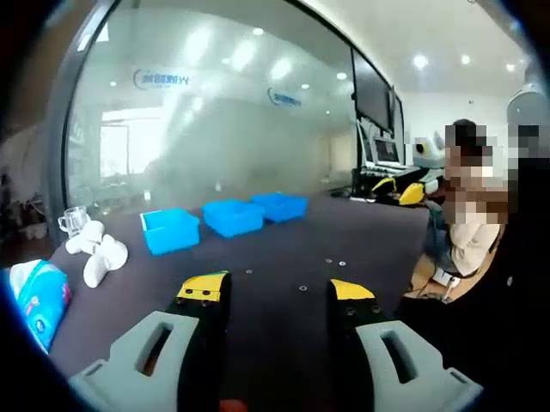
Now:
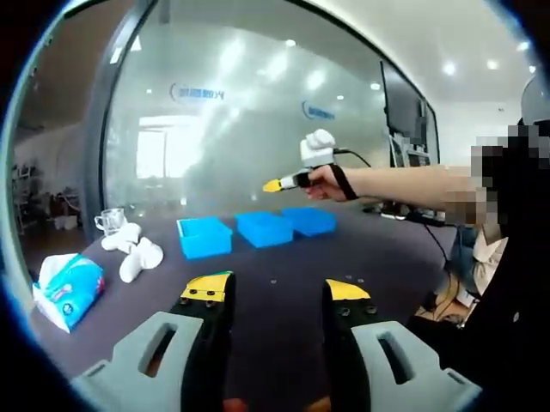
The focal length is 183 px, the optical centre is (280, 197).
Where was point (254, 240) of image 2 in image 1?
[222, 230]
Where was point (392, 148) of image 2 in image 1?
[359, 135]
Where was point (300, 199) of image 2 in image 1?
[267, 186]
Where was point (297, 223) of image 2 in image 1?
[267, 210]
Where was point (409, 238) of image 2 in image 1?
[383, 220]
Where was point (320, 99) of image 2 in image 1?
[286, 86]
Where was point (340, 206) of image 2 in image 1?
[309, 191]
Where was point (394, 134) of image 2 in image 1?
[361, 120]
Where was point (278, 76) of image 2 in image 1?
[244, 63]
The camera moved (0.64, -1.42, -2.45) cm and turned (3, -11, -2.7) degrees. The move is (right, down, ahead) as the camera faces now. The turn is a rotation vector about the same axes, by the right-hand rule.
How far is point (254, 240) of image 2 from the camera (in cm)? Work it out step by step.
Match in image 1: (222, 230)
Lens distortion: small
With the camera's turn undone = (222, 230) rotated by (-3, 11, 2.7) degrees = (257, 237)
Parallax in x = 257 − 254 = 3 px, too small to triangulate
Depth by eye ≈ 42.4 cm
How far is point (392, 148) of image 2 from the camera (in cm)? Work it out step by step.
Match in image 1: (359, 135)
Lens distortion: too large to triangulate
Depth by eye ≈ 77.5 cm
